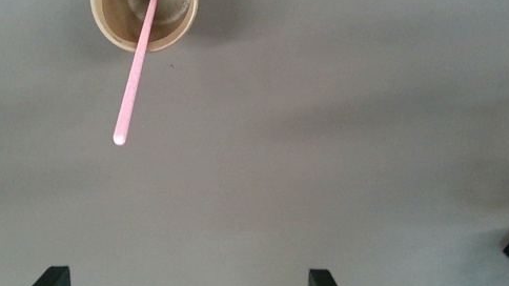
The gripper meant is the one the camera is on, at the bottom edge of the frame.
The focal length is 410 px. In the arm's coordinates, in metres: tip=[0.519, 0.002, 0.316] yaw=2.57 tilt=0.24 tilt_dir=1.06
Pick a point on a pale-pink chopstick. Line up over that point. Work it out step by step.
Pale-pink chopstick: at (135, 76)
Going straight down, the gripper lands at: (202, 86)
Offset right in the image ~ -0.047 m
Offset up in the image ~ 0.048 m
Image right, in the arm's axes = (cos(yaw), sin(yaw)) = (cos(2.57), sin(2.57)) = (-0.841, 0.541)
Image up, in the arm's axes = (-sin(yaw), cos(yaw)) = (-0.541, -0.841)
Move = offset right * image right + offset up * image up = -0.047 * (-0.841, 0.541) + 0.048 * (-0.541, -0.841) = (0.014, -0.066) m
Target = tip + move = (0.519, 0.002) + (0.014, -0.066) = (0.533, -0.064) m
Length of the move = sqrt(0.014**2 + (-0.066)**2) = 0.067 m
Lined up to begin with (within 0.02 m)? 0.067 >= 0.02, so no
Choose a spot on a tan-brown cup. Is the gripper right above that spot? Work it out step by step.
Tan-brown cup: at (120, 0)
Going straight down, the gripper lands at: (202, 86)
Offset right in the image ~ -0.074 m
Offset up in the image ~ 0.097 m
Image right, in the arm's axes = (cos(yaw), sin(yaw)) = (cos(2.57), sin(2.57)) = (-0.841, 0.541)
Image up, in the arm's axes = (-sin(yaw), cos(yaw)) = (-0.541, -0.841)
Move = offset right * image right + offset up * image up = -0.074 * (-0.841, 0.541) + 0.097 * (-0.541, -0.841) = (0.010, -0.122) m
Target = tip + move = (0.519, 0.002) + (0.010, -0.122) = (0.529, -0.120) m
Length of the move = sqrt(0.010**2 + (-0.122)**2) = 0.122 m
Lined up (within 0.02 m)? 0.122 >= 0.02, so no
